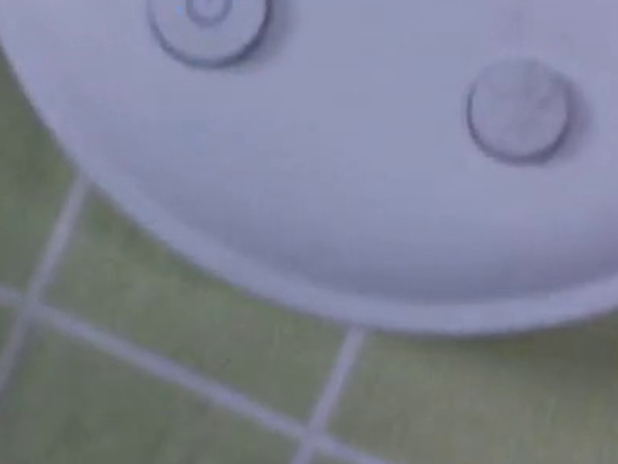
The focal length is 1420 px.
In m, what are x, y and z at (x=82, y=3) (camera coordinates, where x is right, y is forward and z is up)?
(-0.030, 0.186, 0.030)

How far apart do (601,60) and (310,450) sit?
75mm

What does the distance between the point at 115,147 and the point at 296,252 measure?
2.8 centimetres

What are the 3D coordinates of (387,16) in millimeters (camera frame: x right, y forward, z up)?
(10, 183, 28)

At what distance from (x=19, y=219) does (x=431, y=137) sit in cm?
7.0

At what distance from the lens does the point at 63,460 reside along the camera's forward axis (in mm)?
218

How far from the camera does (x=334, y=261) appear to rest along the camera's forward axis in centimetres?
18.7

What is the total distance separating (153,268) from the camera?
217 millimetres

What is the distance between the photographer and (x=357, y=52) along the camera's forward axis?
183mm

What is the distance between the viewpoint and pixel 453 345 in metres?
0.215

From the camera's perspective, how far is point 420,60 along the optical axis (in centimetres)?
18.3

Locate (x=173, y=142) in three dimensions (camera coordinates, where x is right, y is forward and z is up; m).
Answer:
(-0.018, 0.187, 0.012)

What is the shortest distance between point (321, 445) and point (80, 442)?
1.45 inches

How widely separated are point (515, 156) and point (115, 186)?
0.173ft

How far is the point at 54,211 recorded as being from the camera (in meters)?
0.217

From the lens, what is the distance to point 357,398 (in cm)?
21.6

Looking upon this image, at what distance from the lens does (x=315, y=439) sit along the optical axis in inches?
8.52
